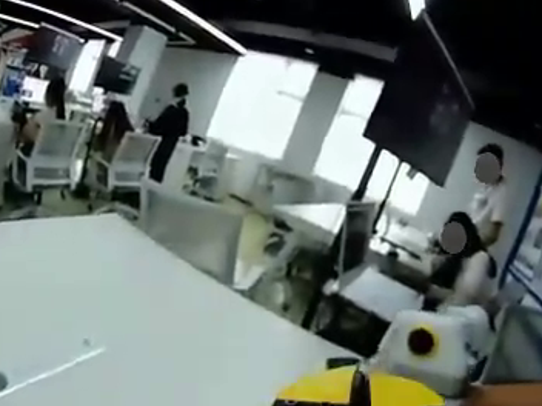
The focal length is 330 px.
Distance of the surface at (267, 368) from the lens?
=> about 61.8 centimetres
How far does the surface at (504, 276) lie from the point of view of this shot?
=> about 308.4 centimetres
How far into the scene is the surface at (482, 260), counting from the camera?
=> about 144.3 centimetres
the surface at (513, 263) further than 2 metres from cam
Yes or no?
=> yes
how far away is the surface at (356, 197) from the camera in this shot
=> about 93.5 centimetres
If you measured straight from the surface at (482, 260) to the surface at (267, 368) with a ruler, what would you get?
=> about 139.9 centimetres
